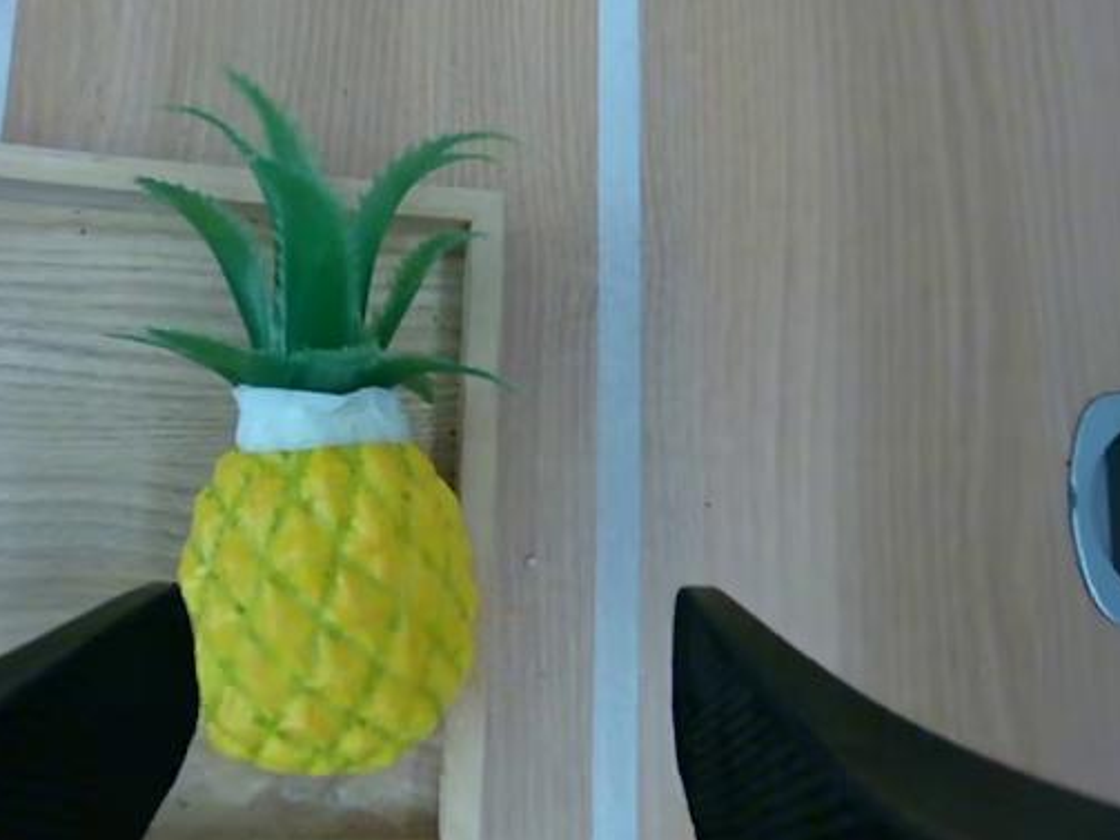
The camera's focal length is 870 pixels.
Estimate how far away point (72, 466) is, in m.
0.198
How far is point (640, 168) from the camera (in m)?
0.240
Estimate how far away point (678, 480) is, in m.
0.231
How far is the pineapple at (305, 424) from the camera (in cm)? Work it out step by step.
Physical size ≈ 10.4 cm
Endpoints: (281, 772), (323, 178)
Size in pixels = sqrt((323 - 281)^2 + (772 - 178)^2) = 595 px
Depth = focal length * physical size / size in pixels = 870 * 10.4 / 595 = 15.2 cm
